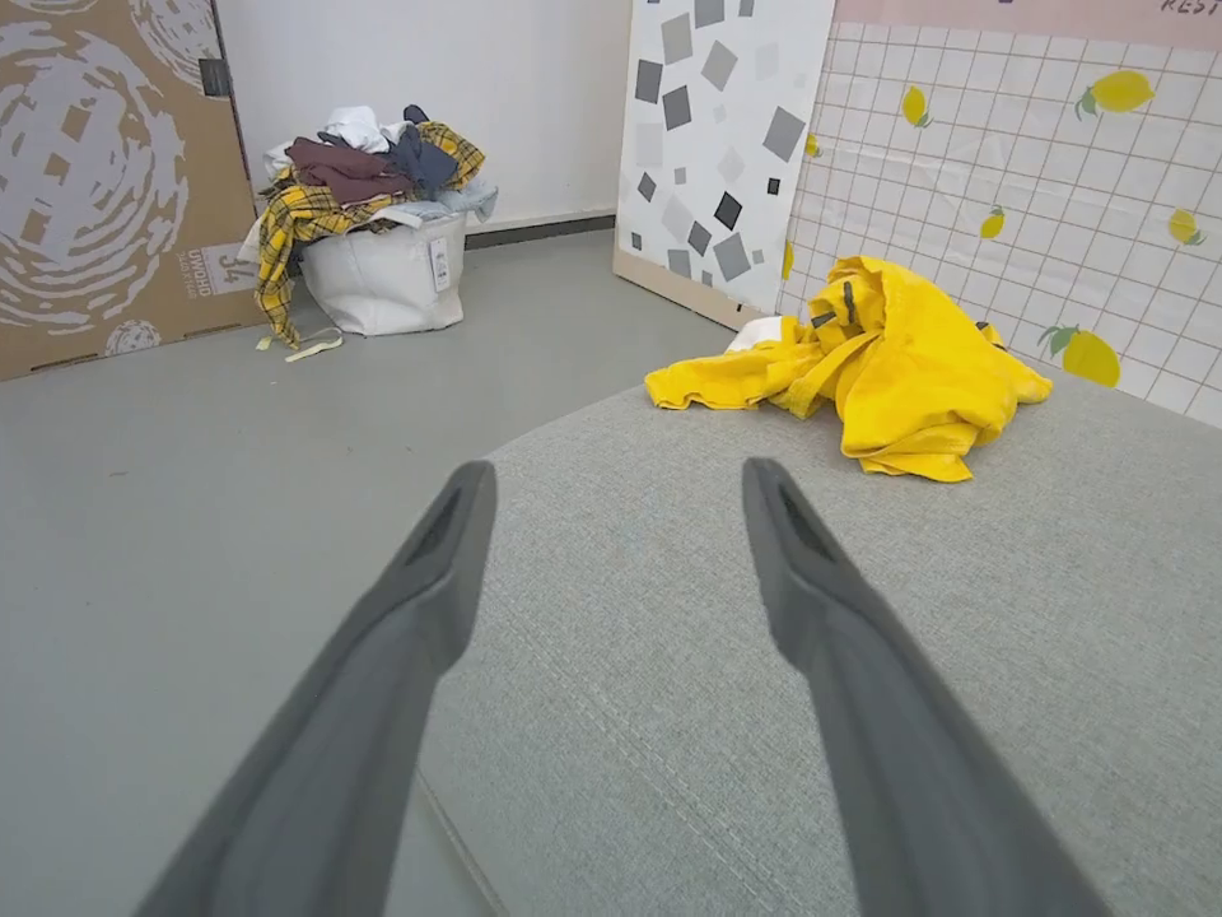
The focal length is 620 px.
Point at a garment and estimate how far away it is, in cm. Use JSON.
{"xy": [355, 173], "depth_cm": 114.3}
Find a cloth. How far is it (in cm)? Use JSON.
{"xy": [892, 358], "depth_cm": 36.6}
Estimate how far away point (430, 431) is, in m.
1.06
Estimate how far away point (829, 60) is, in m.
1.06
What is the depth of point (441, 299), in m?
1.36
